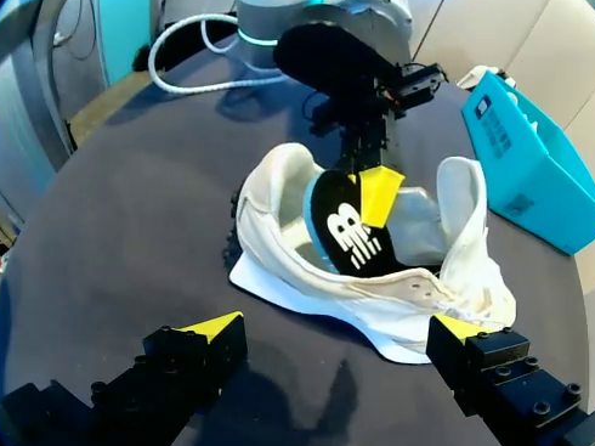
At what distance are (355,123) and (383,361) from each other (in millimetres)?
207

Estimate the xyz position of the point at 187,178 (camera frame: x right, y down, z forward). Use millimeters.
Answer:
(-128, -51, 272)

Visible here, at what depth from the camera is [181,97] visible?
35.5cm

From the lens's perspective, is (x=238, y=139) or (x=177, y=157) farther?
(x=238, y=139)

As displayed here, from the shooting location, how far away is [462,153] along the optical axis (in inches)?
15.60

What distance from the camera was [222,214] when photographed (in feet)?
0.836

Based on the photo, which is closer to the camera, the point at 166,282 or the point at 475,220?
the point at 475,220

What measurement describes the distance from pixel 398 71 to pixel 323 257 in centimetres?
14.5

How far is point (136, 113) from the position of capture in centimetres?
32.5

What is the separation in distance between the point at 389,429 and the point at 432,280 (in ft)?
0.511

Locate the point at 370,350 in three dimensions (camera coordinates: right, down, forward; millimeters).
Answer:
(62, 114, 201)

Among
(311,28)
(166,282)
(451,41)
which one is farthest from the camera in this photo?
(451,41)

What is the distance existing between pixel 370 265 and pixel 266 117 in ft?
0.920

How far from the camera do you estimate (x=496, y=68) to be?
1083mm

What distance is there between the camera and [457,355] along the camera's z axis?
0.067 meters

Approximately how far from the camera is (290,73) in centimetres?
16.9

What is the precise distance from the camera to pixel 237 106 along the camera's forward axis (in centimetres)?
35.7

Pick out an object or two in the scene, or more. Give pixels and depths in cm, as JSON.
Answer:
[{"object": "shoe", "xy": [356, 282], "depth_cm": 13.8}, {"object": "insole", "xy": [345, 231], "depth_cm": 15.3}]
